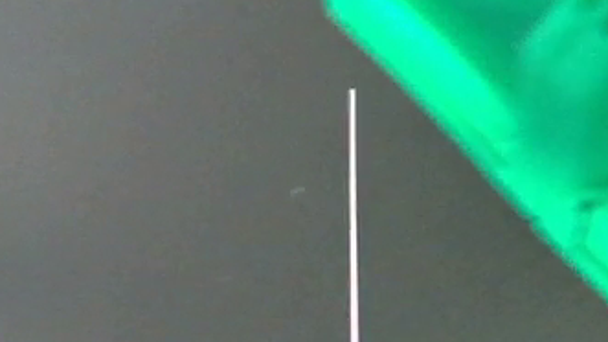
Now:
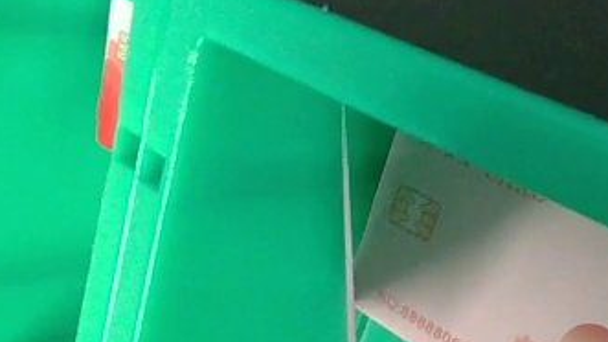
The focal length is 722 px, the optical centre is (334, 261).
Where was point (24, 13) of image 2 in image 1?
out of view
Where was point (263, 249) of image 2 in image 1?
out of view
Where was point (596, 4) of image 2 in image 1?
out of view
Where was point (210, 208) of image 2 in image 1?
out of view
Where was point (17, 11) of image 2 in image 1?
out of view
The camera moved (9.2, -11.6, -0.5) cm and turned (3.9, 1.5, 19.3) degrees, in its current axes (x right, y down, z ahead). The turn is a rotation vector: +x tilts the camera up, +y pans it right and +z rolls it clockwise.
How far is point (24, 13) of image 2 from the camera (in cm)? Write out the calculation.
In image 1: out of view, so can't triangulate
Depth ~ 20.6 cm
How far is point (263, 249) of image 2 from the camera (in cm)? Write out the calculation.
In image 1: out of view, so can't triangulate
Depth ~ 14.6 cm
